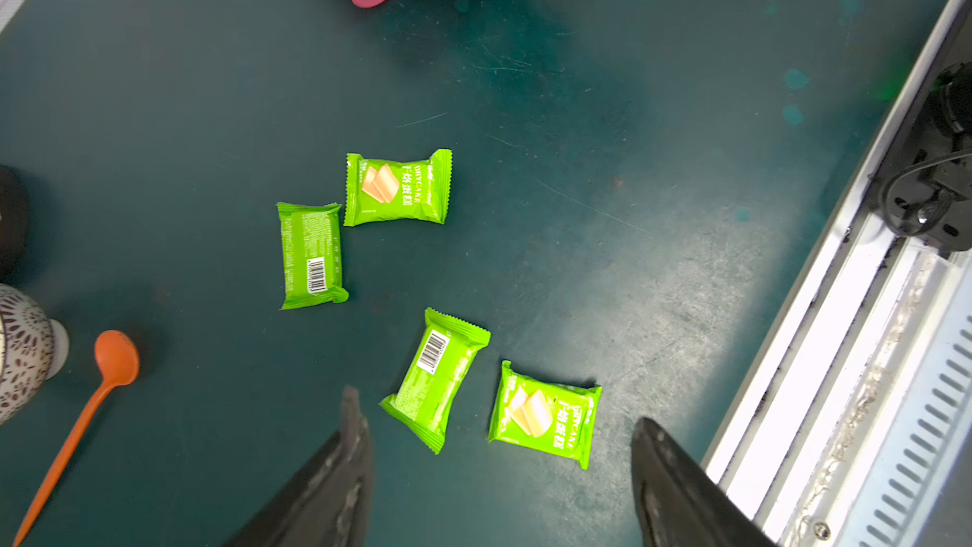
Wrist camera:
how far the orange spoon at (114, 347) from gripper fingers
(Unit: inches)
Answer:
The fingertips are 13.9 inches from the orange spoon at (114, 347).
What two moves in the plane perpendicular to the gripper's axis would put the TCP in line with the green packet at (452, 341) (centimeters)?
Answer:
The alignment correction needed for the green packet at (452, 341) in the tool frame is 3.6 centimeters to the left and 9.4 centimeters down.
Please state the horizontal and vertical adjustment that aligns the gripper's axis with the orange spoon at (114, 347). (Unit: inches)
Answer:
The in-plane displacement from the gripper axis to the orange spoon at (114, 347) amounts to 11.8 inches to the left and 4.4 inches down.
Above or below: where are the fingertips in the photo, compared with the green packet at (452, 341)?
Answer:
The fingertips appear below the green packet at (452, 341) in the photo.
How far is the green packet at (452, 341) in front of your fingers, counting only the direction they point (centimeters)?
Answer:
The green packet at (452, 341): 13.7 centimeters.
